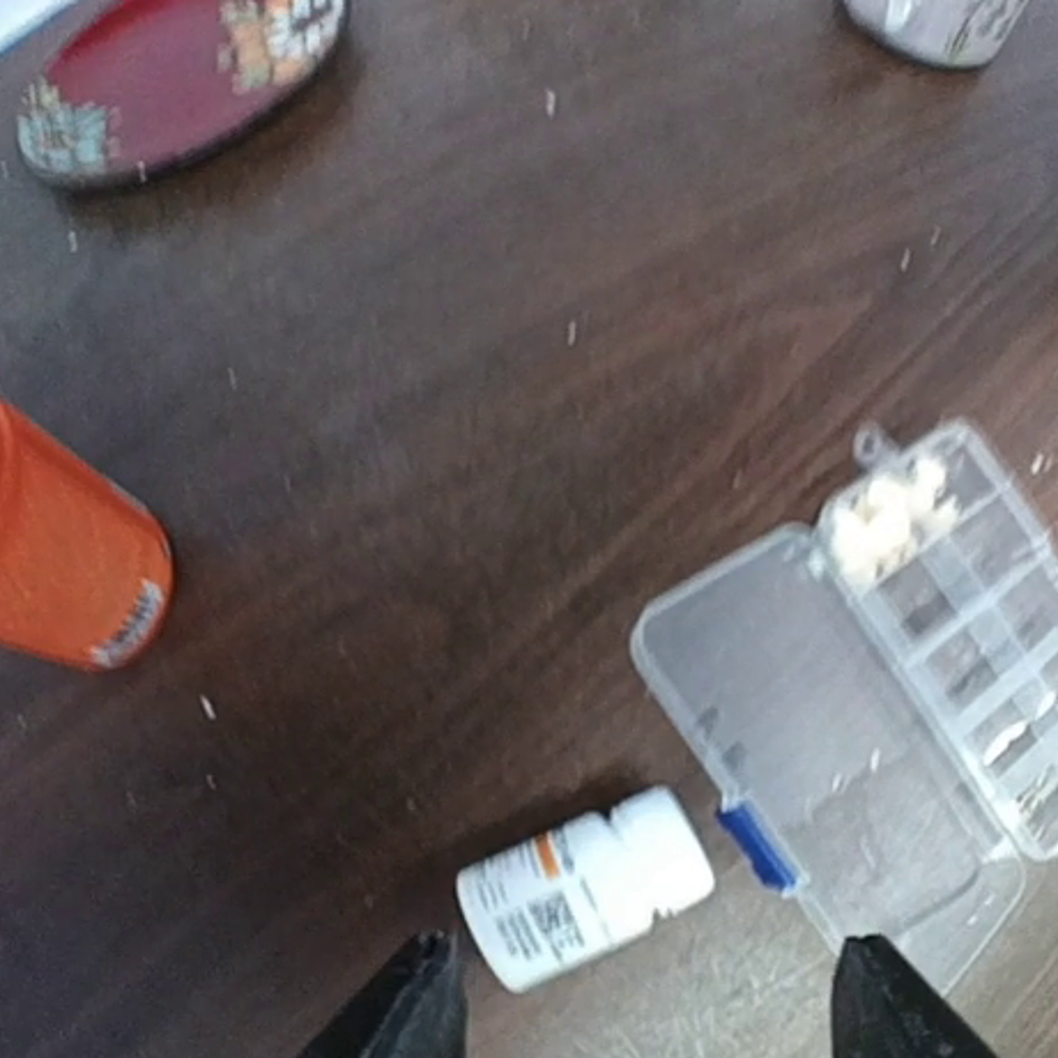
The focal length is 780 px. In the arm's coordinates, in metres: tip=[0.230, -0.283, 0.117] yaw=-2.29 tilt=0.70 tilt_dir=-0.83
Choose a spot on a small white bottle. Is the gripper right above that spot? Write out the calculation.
Small white bottle: pixel (583, 886)
Going straight down, the gripper lands at: (616, 896)
Gap right in the picture ~ -0.008 m
Gap up in the picture ~ 0.003 m
Picture right, in the arm's axes = (cos(yaw), sin(yaw)) = (cos(-2.29), sin(-2.29)) = (-0.659, -0.752)
Picture up, in the arm's axes = (-sin(yaw), cos(yaw)) = (0.752, -0.659)
Move = gap right * picture right + gap up * picture up = -0.008 * (-0.659, -0.752) + 0.003 * (0.752, -0.659) = (0.008, 0.004) m
New position = tip + move = (0.230, -0.283) + (0.008, 0.004) = (0.238, -0.279) m
Distance to move = sqrt(0.008**2 + 0.004**2) = 0.009 m
Lined up (within 0.02 m)? 0.009 < 0.02, so yes
